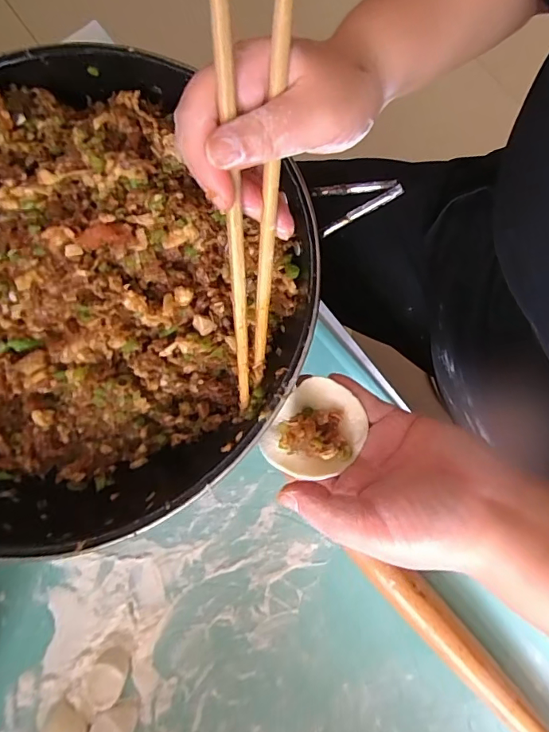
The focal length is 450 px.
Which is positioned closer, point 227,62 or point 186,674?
point 227,62

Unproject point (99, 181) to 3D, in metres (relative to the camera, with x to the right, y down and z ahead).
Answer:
(-0.109, -0.124, 0.302)

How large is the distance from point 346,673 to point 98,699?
0.530ft

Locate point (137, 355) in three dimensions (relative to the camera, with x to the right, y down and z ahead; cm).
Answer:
(-8.4, -1.5, 33.0)

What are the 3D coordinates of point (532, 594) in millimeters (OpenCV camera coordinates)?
(119, 99, 212)

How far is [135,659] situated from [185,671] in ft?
0.114

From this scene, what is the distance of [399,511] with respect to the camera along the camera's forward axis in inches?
8.94

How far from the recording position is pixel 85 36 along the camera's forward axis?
1.381 ft

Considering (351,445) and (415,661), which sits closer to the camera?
(351,445)

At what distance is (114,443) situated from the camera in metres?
0.359

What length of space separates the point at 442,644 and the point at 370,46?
14.46 inches

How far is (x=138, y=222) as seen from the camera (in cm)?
30.5

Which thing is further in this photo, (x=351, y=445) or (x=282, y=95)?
(x=351, y=445)

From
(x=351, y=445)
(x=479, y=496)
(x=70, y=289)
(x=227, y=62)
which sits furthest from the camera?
(x=70, y=289)

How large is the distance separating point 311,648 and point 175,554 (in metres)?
0.115

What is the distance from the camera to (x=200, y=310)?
32.5 centimetres

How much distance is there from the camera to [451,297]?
1.100 ft

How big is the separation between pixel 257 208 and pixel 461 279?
0.187 metres

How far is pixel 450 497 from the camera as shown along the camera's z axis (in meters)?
0.225

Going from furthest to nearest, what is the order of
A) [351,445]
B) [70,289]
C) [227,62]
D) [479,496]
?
[70,289], [351,445], [479,496], [227,62]

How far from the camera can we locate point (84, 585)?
1.318 ft

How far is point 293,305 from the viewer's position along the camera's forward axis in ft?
1.029

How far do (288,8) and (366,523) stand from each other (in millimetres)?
229
